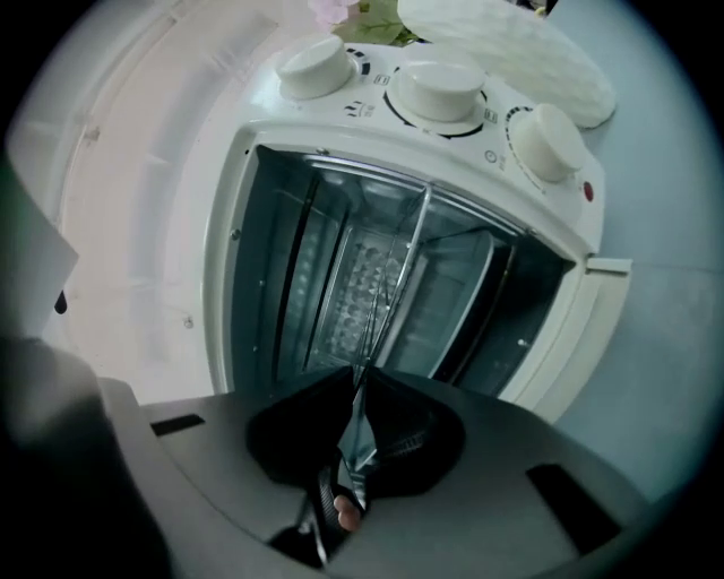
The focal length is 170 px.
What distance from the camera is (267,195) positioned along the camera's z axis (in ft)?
0.339

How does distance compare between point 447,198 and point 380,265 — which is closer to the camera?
point 447,198

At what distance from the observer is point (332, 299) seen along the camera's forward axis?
339mm

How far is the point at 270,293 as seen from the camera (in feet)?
0.484

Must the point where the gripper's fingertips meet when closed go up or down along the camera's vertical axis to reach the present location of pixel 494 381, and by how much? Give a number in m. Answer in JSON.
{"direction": "down", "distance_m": 0.026}

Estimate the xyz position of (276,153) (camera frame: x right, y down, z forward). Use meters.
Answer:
(-0.051, -0.080, 0.079)

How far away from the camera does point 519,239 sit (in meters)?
0.088

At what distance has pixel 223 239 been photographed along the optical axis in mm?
84

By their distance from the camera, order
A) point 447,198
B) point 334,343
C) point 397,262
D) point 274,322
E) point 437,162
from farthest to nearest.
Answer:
point 334,343 > point 397,262 > point 274,322 > point 447,198 > point 437,162

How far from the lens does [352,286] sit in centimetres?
33.4

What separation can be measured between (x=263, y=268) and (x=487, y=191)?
0.158 m

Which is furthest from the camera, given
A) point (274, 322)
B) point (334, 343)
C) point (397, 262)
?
point (334, 343)

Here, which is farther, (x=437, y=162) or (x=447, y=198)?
(x=447, y=198)

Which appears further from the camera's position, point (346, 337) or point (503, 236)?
point (346, 337)

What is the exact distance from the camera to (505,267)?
0.405 ft

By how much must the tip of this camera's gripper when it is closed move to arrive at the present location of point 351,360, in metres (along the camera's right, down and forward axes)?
(-0.021, 0.112, 0.263)

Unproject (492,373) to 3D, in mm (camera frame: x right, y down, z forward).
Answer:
(113, 76, 119)

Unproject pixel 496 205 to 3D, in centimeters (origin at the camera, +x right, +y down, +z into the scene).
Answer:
(6.4, -4.0, 6.6)

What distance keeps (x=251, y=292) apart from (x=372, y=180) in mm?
122

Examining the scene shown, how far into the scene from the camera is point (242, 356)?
0.423ft

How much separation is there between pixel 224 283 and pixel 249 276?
0.023 meters

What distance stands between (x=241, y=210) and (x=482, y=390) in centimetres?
23.1

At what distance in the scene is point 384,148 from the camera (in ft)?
0.210

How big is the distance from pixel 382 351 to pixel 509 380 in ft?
0.857

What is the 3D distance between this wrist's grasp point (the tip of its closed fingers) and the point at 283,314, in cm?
9.5

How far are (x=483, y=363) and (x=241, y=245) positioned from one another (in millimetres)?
221

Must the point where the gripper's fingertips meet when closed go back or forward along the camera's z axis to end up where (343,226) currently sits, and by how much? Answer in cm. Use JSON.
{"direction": "forward", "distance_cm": 17.4}
